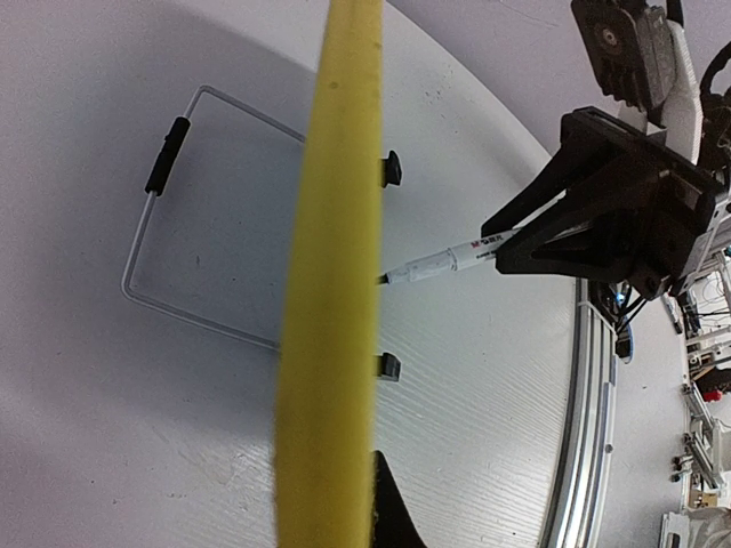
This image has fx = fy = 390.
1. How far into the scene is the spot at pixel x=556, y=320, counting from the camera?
About 39.7cm
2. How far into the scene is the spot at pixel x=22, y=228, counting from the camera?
About 16.0cm
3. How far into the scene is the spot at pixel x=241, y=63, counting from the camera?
About 28.4cm
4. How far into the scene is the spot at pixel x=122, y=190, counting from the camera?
About 20.1cm
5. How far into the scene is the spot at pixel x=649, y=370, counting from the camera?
About 50.2cm
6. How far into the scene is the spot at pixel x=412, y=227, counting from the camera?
About 31.6cm
